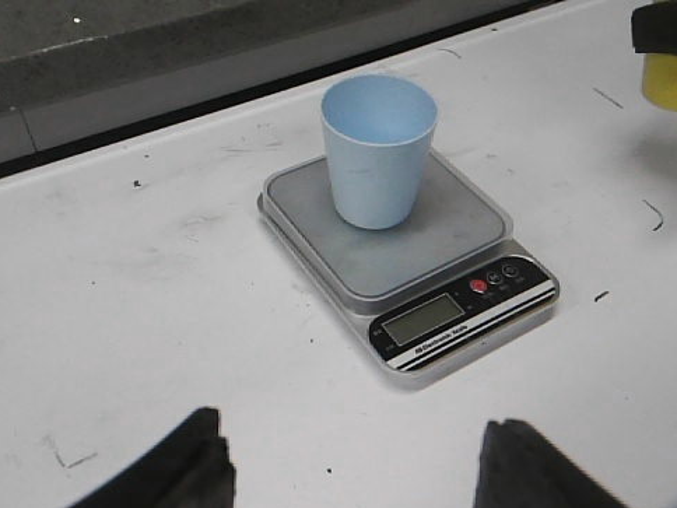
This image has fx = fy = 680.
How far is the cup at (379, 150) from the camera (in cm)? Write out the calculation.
Real span ≈ 10.1 cm
Opposite edges: (379, 74), (379, 228)
Span in the image = 228 - 74 = 154 px
Distance from the camera = focal length · real span / span in the image = 680 · 10.1 / 154 = 44.6 cm
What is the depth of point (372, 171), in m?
0.426
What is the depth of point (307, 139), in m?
0.607
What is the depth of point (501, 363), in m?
0.455
